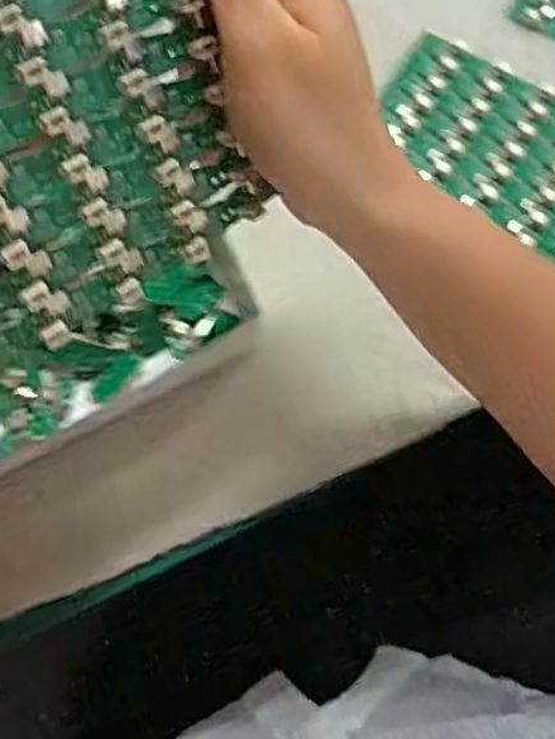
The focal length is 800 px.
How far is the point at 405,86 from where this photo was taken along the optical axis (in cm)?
46.6

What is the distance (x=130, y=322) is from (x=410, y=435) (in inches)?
6.07

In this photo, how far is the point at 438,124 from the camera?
1.511 feet

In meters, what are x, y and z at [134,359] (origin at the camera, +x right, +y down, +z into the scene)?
(-0.074, -0.009, 0.417)

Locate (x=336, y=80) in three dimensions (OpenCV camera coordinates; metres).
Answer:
(0.019, -0.096, 0.253)

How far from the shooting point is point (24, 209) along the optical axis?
0.26 metres

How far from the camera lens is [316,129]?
10.05 inches

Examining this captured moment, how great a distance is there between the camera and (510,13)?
0.49 meters

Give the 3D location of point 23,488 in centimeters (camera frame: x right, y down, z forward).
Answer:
(-12.0, 5.2, 38.9)

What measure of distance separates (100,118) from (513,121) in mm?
296

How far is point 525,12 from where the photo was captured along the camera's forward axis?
0.49 metres

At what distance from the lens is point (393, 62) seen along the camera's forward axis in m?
0.47

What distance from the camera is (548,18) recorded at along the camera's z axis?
1.609 feet

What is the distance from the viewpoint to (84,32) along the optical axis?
245 mm
